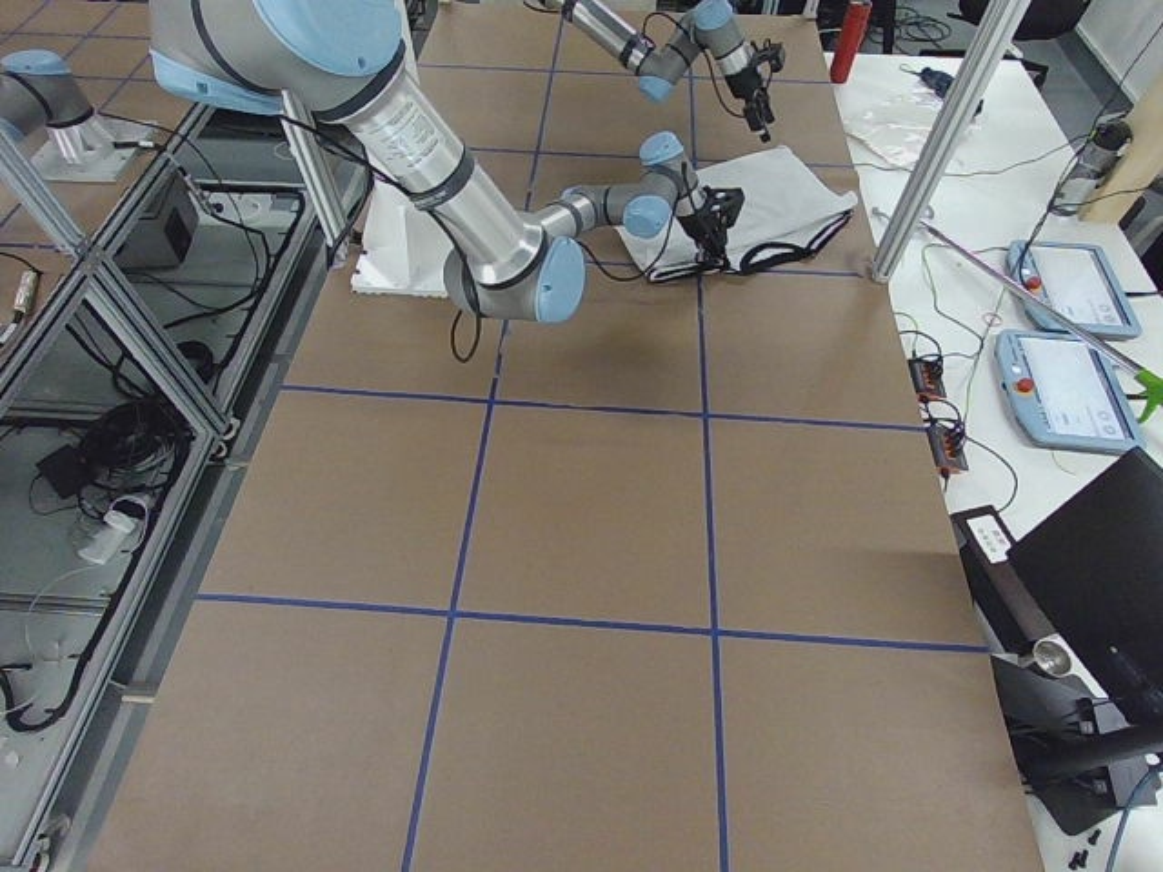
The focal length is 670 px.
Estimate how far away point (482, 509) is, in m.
1.123
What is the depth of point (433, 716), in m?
0.938
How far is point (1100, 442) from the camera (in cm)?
129.5
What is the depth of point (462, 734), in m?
0.928
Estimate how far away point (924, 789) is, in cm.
88.5
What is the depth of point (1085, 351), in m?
1.423
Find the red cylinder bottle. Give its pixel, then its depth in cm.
(854, 28), 198.8 cm
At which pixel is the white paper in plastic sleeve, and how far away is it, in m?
(891, 118), 1.980 m
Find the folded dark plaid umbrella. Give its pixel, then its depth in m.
(929, 75), 2.079 m
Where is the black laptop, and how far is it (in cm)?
(1069, 609), 92.9 cm
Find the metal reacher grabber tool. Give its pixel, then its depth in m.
(1145, 384), 1.314 m
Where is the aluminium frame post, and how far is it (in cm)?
(996, 31), 101.6 cm
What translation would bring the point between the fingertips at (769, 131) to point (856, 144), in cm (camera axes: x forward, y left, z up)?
30.0, -33.2, 9.5
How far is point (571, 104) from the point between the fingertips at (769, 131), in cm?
56.5
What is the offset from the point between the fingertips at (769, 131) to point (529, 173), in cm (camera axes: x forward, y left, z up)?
6.0, 57.8, -7.8
